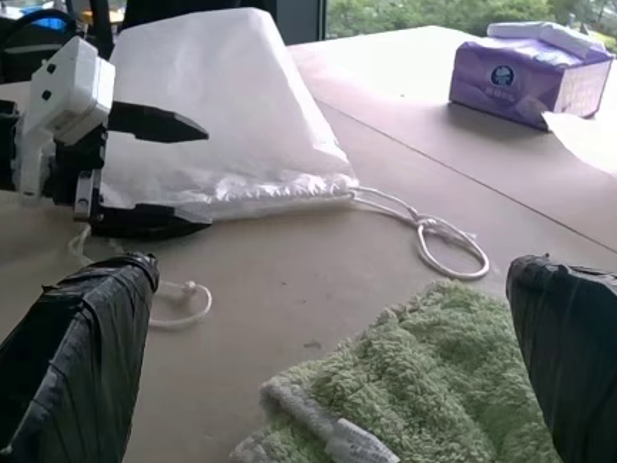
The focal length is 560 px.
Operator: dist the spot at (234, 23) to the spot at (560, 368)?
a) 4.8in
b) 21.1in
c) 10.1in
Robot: b) 21.1in
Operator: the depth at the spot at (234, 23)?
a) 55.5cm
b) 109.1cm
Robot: a) 55.5cm
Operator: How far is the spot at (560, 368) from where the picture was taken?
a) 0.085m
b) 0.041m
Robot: a) 0.085m
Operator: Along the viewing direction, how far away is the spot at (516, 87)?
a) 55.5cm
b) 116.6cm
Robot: a) 55.5cm
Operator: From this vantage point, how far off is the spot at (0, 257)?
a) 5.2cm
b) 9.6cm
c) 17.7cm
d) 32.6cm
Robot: d) 32.6cm
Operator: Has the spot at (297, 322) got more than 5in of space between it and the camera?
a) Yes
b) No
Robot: a) Yes
